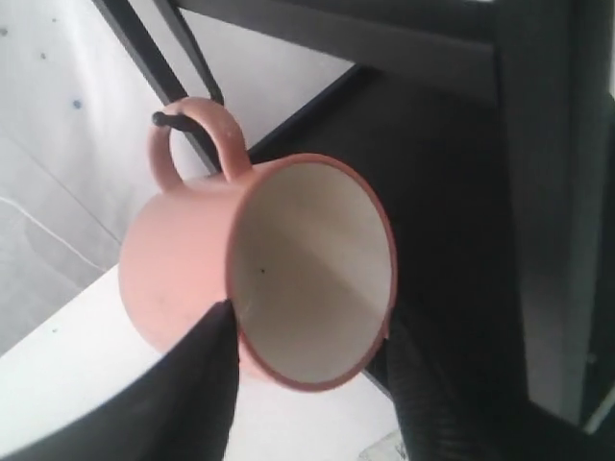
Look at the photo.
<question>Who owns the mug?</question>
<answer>The photo can't tell me who owns it.</answer>
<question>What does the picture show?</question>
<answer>A pink mug with a pale interior is by a black rack, its handle around a dark hook, with two dark gripper fingers at its rim.</answer>
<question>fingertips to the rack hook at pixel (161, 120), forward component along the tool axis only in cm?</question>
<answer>6.6 cm.</answer>
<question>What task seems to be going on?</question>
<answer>Hanging a mug on a rack or taking it off</answer>
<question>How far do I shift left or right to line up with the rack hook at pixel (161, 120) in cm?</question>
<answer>Left 5.2 cm.</answer>
